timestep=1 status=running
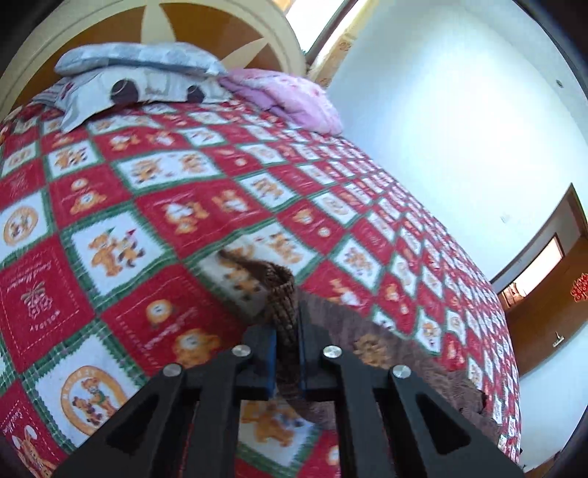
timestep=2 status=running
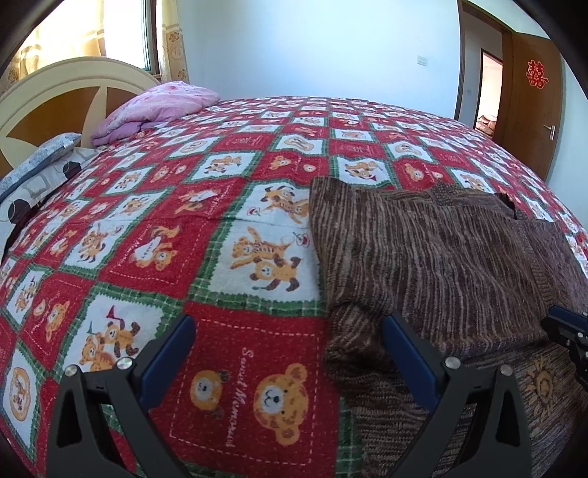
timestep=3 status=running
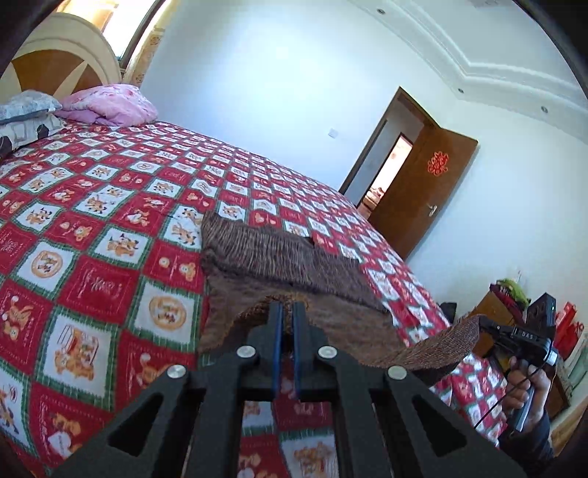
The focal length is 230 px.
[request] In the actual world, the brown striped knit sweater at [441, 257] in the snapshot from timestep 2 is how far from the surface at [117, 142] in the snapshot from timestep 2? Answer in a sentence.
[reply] The estimated distance from the surface at [117, 142] in the snapshot from timestep 2 to the brown striped knit sweater at [441, 257] in the snapshot from timestep 2 is 99.4 cm.
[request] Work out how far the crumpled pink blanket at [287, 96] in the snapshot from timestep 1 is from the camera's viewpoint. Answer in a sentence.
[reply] The distance between the lens and the crumpled pink blanket at [287, 96] in the snapshot from timestep 1 is 73.6 cm.
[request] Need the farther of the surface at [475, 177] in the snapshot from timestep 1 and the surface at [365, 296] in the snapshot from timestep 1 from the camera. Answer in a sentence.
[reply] Comparing the surface at [475, 177] in the snapshot from timestep 1 with the surface at [365, 296] in the snapshot from timestep 1, the object at greater depth is the surface at [475, 177] in the snapshot from timestep 1.
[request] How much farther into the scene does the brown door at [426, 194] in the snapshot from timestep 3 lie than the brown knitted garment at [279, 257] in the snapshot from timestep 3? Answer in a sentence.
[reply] The offset in depth of the brown door at [426, 194] in the snapshot from timestep 3 relative to the brown knitted garment at [279, 257] in the snapshot from timestep 3 is 180.8 cm.
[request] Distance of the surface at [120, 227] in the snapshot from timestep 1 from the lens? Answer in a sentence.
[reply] The distance from the camera to the surface at [120, 227] in the snapshot from timestep 1 is 16.9 cm.
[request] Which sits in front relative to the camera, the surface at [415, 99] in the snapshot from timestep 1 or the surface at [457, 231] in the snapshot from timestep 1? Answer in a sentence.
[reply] Measured from the camera, the closer of the surface at [415, 99] in the snapshot from timestep 1 and the surface at [457, 231] in the snapshot from timestep 1 is the surface at [415, 99] in the snapshot from timestep 1.
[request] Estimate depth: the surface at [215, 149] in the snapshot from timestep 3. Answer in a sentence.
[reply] From where the picture was taken, the surface at [215, 149] in the snapshot from timestep 3 is about 101.6 cm away.
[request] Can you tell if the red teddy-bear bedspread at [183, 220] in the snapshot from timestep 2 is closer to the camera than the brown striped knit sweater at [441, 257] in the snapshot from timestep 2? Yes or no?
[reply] No.
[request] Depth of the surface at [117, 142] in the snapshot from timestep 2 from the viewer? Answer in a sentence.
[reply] The range from the camera to the surface at [117, 142] in the snapshot from timestep 2 is 60.3 cm.
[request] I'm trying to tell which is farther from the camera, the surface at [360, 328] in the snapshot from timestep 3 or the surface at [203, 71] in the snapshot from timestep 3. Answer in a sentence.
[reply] Comparing the surface at [360, 328] in the snapshot from timestep 3 with the surface at [203, 71] in the snapshot from timestep 3, the object at greater depth is the surface at [203, 71] in the snapshot from timestep 3.
